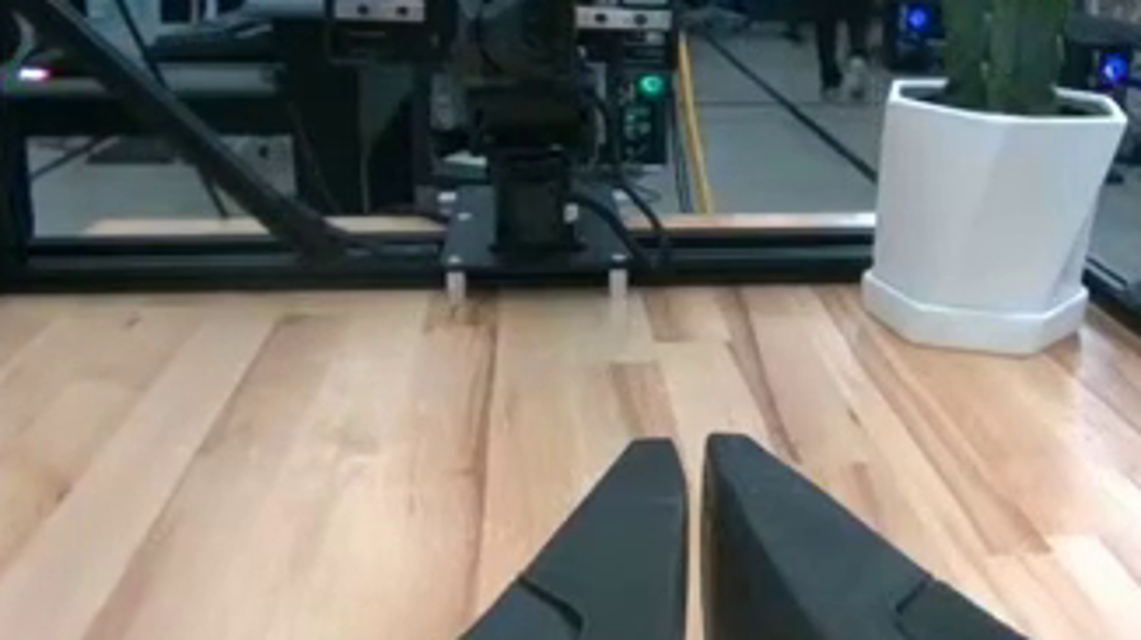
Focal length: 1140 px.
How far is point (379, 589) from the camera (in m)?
0.43
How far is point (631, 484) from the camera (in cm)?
9.0
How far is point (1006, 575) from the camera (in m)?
0.44
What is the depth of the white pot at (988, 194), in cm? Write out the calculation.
Actual size ≈ 13.4 cm
Edges: (978, 347), (1006, 118)
Size in the image = √((1006 - 978)² + (347 - 118)²) = 231 px
Distance from the camera = focal length × actual size / size in the image = 1140 × 13.4 / 231 = 66.1 cm
